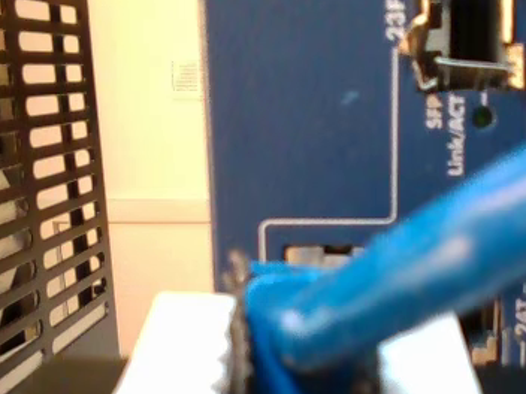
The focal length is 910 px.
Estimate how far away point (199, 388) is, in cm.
8.8
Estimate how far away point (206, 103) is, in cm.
11.2
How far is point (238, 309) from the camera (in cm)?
10.2
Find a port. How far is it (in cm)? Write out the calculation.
Position in the image: (463, 45)
Edge pixels: (406, 32), (514, 30)
Apparent size = sqrt((514 - 406)**2 + (32 - 30)**2) = 108 px
Real size ~ 1.2 cm
Depth = focal length * real size / apparent size = 910 * 1.2 / 108 = 10.1 cm
